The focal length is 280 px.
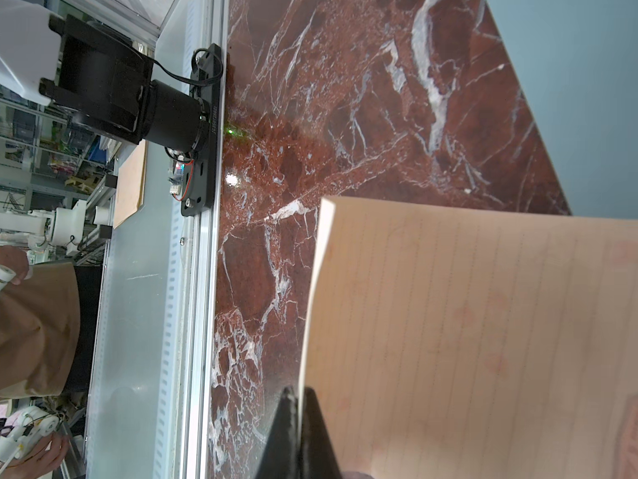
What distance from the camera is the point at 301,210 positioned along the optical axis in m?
0.214

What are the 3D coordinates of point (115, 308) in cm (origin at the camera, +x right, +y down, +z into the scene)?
(-42.2, 13.2, 54.9)

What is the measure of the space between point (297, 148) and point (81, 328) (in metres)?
0.909

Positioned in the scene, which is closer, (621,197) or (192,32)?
(621,197)

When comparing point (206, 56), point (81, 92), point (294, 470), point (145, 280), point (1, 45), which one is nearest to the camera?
point (294, 470)

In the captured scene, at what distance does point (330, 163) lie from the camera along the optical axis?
0.653 feet

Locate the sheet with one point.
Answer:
[491,338]

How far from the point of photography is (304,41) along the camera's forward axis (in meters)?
0.234

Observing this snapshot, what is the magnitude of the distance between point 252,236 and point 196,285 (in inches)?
4.53

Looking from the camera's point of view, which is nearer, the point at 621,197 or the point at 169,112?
the point at 621,197

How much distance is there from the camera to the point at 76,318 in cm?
73.7

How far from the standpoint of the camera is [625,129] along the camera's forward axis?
0.354 ft

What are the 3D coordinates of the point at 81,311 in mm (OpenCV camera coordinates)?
(-686, 193, 758)

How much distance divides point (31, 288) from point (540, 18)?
3.294 feet

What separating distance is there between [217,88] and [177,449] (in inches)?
15.15

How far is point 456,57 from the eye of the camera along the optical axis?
0.150 m

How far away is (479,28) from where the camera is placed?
14.4 cm

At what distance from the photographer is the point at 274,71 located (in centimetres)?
25.9
